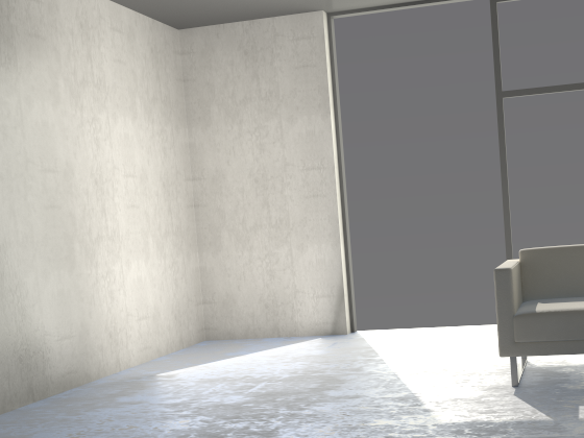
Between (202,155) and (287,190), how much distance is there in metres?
0.76

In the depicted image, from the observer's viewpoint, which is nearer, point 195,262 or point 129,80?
point 129,80

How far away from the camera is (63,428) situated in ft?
14.5

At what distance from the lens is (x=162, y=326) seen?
22.4ft

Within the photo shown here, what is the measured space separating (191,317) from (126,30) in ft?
7.27

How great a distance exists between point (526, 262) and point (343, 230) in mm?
2439

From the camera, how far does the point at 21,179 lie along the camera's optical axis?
5.33 m

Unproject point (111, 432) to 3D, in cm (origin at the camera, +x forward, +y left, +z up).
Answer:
(424, 83, -98)

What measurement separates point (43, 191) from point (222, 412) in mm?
1878

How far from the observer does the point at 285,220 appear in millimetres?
7320

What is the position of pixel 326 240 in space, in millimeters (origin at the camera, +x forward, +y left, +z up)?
(7220, -274, -168)

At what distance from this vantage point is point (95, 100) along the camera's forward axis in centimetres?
620

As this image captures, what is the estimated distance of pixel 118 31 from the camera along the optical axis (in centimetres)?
659

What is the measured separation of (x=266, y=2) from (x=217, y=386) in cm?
298

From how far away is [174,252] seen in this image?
23.4 ft

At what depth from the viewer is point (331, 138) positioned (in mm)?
7194

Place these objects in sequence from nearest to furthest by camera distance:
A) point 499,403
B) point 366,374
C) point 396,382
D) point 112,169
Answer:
point 499,403 < point 396,382 < point 366,374 < point 112,169

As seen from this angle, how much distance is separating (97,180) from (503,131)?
3.00 meters

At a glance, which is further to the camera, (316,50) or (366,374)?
(316,50)

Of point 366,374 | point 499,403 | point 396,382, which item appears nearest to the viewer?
point 499,403

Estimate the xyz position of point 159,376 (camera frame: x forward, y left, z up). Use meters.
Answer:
(5.80, 0.83, -0.99)

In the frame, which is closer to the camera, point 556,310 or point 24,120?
point 556,310

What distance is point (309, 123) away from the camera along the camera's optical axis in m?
7.25
